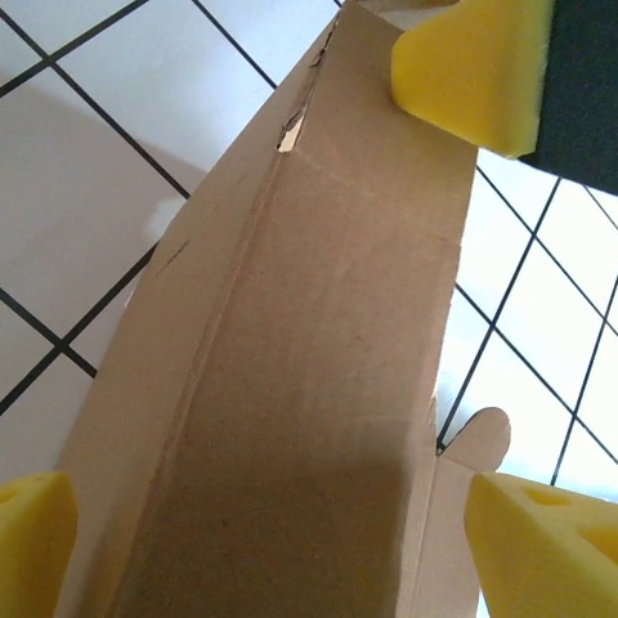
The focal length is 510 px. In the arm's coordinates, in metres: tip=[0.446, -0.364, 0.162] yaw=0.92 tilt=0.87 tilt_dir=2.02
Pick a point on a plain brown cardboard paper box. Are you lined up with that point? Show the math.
Plain brown cardboard paper box: at (256, 473)
Where the gripper would land if lowered vertically: (269, 497)
Error right in the image ≈ -0.009 m
Error up in the image ≈ 0.004 m
Image right, in the arm's axes = (cos(yaw), sin(yaw)) = (cos(0.92), sin(0.92)) = (0.606, 0.796)
Image up, in the arm's axes = (-sin(yaw), cos(yaw)) = (-0.796, 0.606)
Move = error right × image right + error up × image up = -0.009 × (0.606, 0.796) + 0.004 × (-0.796, 0.606) = (-0.009, -0.005) m
New position = tip + move = (0.446, -0.364) + (-0.009, -0.005) = (0.437, -0.369) m
Length of the move = √((-0.009)² + (-0.005)²) = 0.010 m
Lined up (within 0.02 m)? 0.010 < 0.02, so yes
